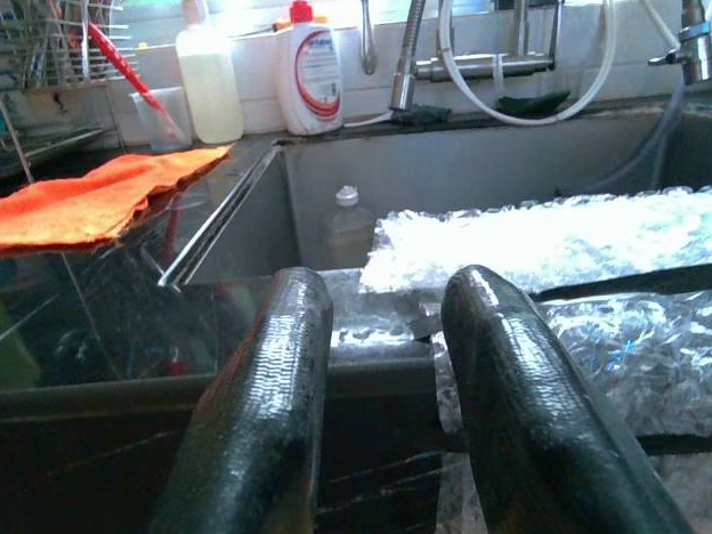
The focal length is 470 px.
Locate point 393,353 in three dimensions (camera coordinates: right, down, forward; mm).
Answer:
(13, 32, 169)

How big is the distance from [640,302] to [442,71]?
501 mm

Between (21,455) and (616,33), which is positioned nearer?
(21,455)

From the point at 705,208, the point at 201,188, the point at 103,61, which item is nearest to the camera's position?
the point at 705,208

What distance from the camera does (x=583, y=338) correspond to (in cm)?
14.9

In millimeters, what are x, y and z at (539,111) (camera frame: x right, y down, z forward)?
(240, -205, 597)

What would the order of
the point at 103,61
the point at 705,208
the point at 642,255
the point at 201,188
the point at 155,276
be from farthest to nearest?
the point at 103,61 → the point at 201,188 → the point at 155,276 → the point at 705,208 → the point at 642,255

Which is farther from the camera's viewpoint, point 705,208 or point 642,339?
point 705,208

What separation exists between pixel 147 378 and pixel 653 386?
0.587ft

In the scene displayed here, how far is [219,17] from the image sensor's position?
2.136 ft

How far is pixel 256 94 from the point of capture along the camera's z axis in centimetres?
62.9

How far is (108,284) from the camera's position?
0.25 meters

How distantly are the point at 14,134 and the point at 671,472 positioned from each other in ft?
1.93

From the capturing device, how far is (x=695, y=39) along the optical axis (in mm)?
430

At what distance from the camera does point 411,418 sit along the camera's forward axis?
0.554ft

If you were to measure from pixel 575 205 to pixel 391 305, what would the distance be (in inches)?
4.40

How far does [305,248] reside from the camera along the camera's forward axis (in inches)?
25.37

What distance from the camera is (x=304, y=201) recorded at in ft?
2.05

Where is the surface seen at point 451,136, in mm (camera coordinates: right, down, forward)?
(125, -172, 600)

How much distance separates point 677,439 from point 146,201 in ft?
1.27

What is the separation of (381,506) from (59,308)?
183 mm

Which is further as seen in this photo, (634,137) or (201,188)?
(634,137)

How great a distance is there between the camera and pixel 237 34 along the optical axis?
61.3 cm
